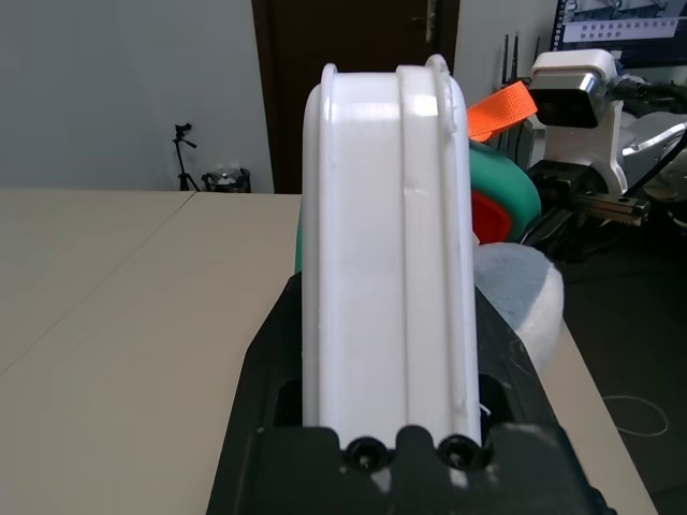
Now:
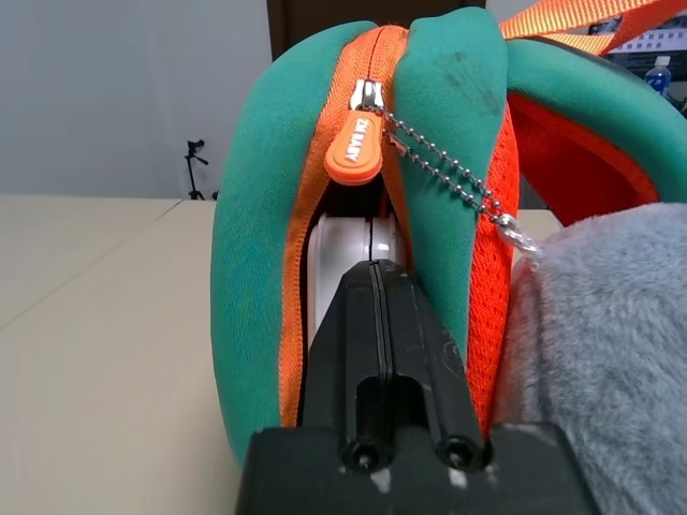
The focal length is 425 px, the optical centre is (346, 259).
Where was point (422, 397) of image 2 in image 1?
on the gripper
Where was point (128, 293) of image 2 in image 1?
[175, 274]
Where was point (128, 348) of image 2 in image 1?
[188, 314]
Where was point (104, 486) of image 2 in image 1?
[200, 399]
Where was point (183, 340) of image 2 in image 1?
[228, 308]
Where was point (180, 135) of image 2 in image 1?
[167, 119]
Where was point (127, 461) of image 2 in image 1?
[210, 386]
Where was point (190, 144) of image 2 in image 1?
[178, 127]
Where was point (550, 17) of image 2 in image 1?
[465, 129]
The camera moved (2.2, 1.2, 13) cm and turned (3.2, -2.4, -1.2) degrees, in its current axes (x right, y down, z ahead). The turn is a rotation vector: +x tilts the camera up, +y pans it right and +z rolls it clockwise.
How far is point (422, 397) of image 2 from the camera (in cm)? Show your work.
In image 1: it moves with the camera, so can't triangulate
Estimated depth ≈ 7.0 cm
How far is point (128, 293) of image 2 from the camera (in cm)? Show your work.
In image 1: (175, 274)
Lens distortion: small
With the camera's turn undone = (175, 274) rotated by (-3.2, 2.4, 1.2) degrees = (194, 294)
Shift in x = 194 − 128 = 66 px
Pixels from centre = 194 − 346 = -152 px
Depth = (focal length × move right − pixels from centre × move ahead) / shift = (425 × 2.2 − (-152) × 13) / 66 = (935 − (-1976)) / 66 = 2911 / 66 = 44.1 cm
